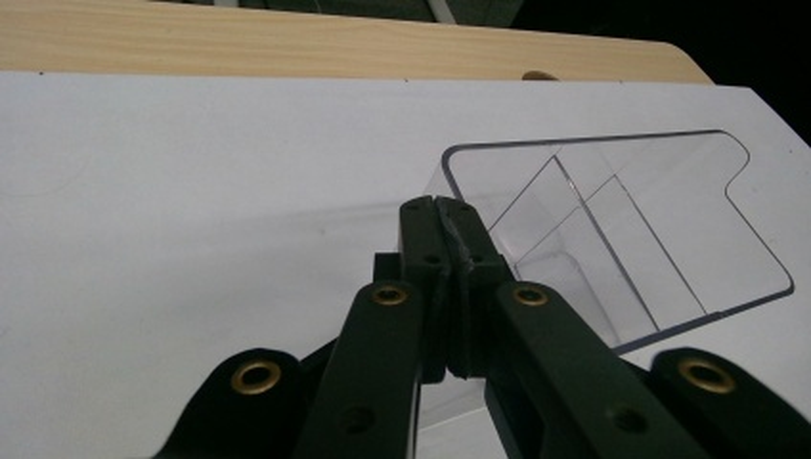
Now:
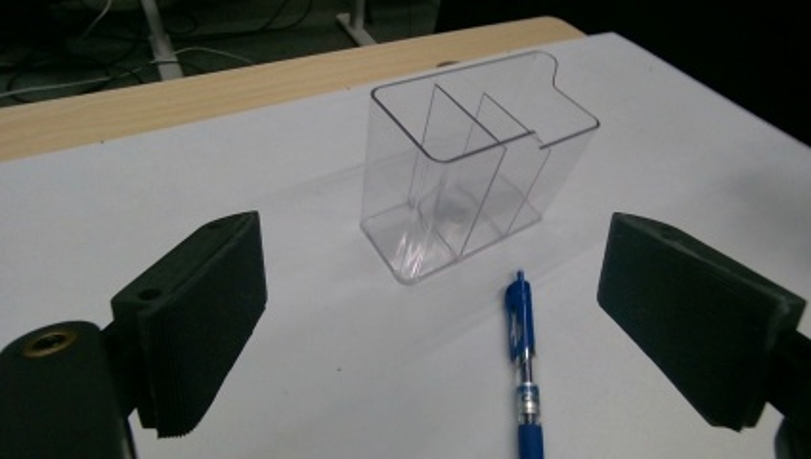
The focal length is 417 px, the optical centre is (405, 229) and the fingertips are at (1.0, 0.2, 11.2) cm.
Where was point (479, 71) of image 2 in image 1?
[621, 147]
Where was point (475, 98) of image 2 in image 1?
[598, 178]
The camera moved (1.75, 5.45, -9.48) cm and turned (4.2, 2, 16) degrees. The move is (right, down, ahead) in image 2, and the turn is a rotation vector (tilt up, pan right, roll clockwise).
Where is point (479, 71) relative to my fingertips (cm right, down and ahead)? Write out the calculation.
In image 1: (621, 147)
Lens distortion: small
With the camera's turn undone = (621, 147) rotated by (-4.2, -2, -16) degrees = (574, 127)
Parallax in x = 574 − 479 = 95 px
Pixels from centre = 574 − 405 = 169 px
Depth = (focal length × move right − pixels from centre × move ahead) ÷ parallax = (417 × 1.75 − 169 × (-9.48)) ÷ 95 = (729.75 − (-1602.12)) ÷ 95 = 2331.87 ÷ 95 = 24.5 cm
Right of the camera = (x − centre x) × depth ÷ focal length = (479 − 405) × 24.5 ÷ 417 = 4.3 cm
Down from the camera = (y − centre y) × depth ÷ focal length = (71 − 229) × 24.5 ÷ 417 = -9.3 cm
From the fingertips = (right, down, depth) − fingertips = (4.3, -9.3, 24.5) − (1.0, 0.2, 11.2) = (3.3, -9.5, 13.3) cm
Between the fingers? no
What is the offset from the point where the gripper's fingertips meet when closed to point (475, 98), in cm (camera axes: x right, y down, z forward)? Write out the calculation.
In image 1: (598, 178)
Lens distortion: small
With the camera's turn undone = (598, 178) rotated by (-4.2, -2, -16) degrees = (562, 161)
Parallax in x = 562 − 475 = 87 px
Pixels from centre = 562 − 405 = 157 px
Depth = (focal length × move right − pixels from centre × move ahead) ÷ parallax = (417 × 1.75 − 157 × (-9.48)) ÷ 87 = (729.75 − (-1488.36)) ÷ 87 = 2218.11 ÷ 87 = 25.5 cm
Right of the camera = (x − centre x) × depth ÷ focal length = (475 − 405) × 25.5 ÷ 417 = 4.3 cm
Down from the camera = (y − centre y) × depth ÷ focal length = (98 − 229) × 25.5 ÷ 417 = -8.0 cm
From the fingertips = (right, down, depth) − fingertips = (4.3, -8.0, 25.5) − (1.0, 0.2, 11.2) = (3.3, -8.2, 14.3) cm
Between the fingers? no
